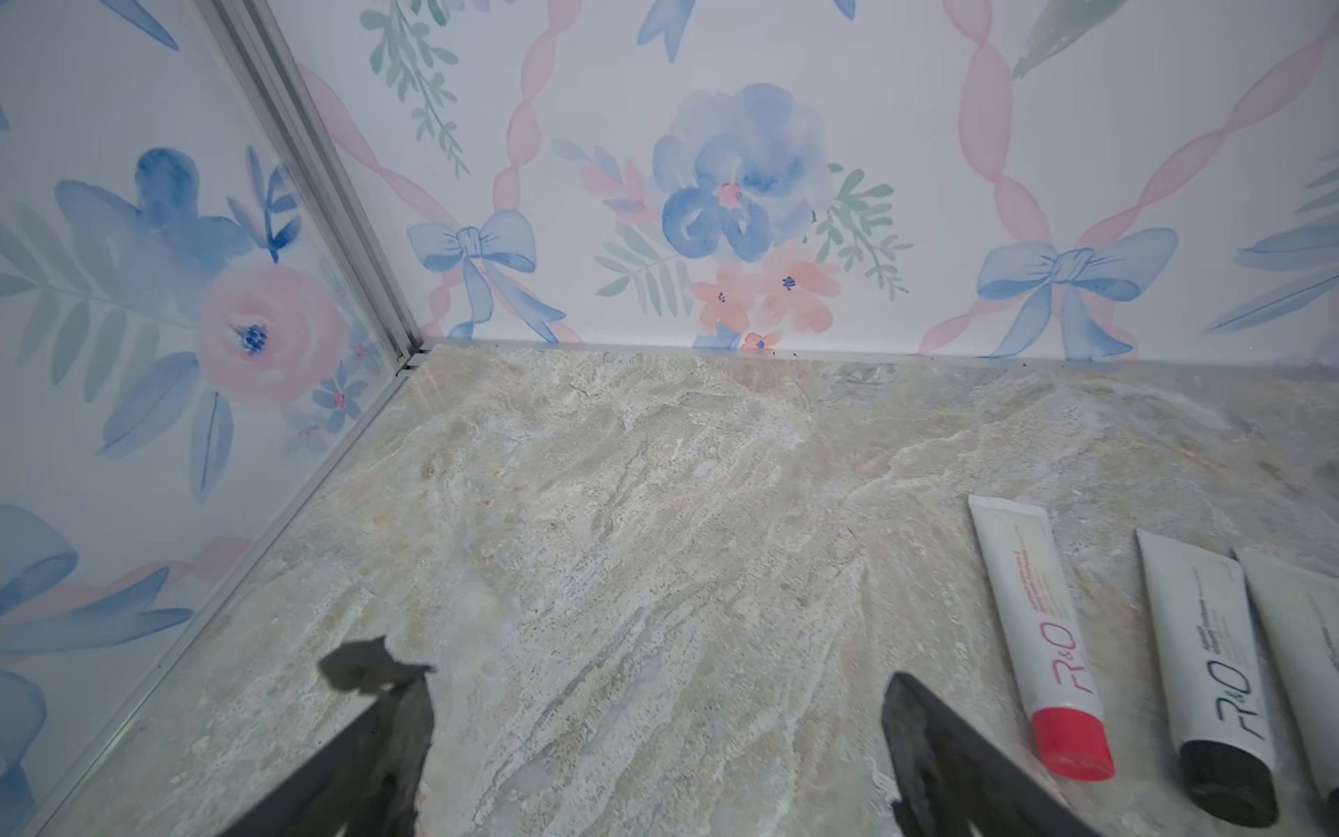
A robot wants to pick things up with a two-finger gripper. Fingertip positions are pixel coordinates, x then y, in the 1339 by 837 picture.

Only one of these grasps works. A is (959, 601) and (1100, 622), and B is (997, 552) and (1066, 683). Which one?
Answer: A

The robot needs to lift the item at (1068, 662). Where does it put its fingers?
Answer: [[975, 601], [1084, 627]]

